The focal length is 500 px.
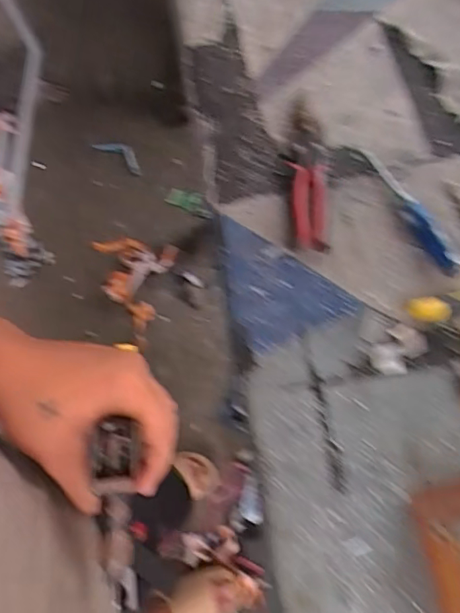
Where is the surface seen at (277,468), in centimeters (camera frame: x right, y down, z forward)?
(4.4, 14.8, 45.5)

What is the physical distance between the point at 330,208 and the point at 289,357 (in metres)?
0.188

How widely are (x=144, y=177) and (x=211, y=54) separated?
0.960 meters

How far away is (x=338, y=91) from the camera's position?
0.652 metres

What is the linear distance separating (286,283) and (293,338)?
64 mm

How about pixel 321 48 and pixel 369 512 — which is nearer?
pixel 369 512

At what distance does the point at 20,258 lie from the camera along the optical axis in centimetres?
149.7

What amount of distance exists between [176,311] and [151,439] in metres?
1.093

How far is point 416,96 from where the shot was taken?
0.643 m

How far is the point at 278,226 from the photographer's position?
0.566 metres

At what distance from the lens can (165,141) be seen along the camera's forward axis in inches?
67.43

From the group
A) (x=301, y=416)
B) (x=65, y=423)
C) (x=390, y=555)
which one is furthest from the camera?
(x=301, y=416)

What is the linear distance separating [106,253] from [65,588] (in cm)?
128.5

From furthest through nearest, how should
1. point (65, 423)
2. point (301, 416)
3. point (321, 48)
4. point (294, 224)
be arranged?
point (321, 48) > point (294, 224) > point (301, 416) > point (65, 423)

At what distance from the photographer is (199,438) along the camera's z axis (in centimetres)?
126.4

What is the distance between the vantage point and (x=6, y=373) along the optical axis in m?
0.298

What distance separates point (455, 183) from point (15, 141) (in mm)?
1490

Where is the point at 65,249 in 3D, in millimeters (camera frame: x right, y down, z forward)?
(-494, -171, 1502)

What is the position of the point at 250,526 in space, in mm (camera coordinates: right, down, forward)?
(47, 515, 1170)

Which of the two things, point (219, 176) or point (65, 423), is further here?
point (219, 176)

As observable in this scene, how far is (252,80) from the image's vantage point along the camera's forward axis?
696mm

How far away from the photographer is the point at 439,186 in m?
0.582

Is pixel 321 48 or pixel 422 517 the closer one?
pixel 422 517
